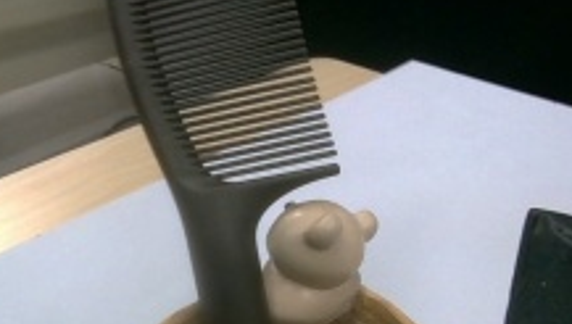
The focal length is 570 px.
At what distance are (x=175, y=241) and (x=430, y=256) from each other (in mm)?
134

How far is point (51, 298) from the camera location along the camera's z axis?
0.251m

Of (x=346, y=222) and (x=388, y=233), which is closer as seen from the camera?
(x=346, y=222)

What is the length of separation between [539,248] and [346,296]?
79mm

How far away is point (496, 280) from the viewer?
303mm

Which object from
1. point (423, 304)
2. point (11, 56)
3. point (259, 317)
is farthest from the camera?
point (11, 56)

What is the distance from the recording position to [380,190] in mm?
364

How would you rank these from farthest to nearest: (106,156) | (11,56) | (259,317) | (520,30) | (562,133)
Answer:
(11,56) → (520,30) → (562,133) → (106,156) → (259,317)

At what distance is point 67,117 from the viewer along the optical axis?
5.930 ft

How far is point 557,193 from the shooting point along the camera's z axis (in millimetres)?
383

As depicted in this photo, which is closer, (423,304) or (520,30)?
(423,304)

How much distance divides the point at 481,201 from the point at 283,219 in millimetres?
238

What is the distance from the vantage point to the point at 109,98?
1.954 meters

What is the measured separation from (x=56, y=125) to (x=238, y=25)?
1758 mm

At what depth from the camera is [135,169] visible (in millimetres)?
398

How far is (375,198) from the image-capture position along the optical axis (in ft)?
1.168

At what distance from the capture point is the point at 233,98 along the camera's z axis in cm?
15.4

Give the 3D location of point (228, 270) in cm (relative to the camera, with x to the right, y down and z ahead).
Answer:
(-1.5, 2.8, 14.8)

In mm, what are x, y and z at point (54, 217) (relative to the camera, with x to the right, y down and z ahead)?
(-145, 34, 339)

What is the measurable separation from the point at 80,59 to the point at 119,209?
133.9 centimetres

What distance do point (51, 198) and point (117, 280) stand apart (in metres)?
0.119

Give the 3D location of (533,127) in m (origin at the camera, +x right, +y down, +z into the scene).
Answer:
(0.178, -0.024, 0.463)
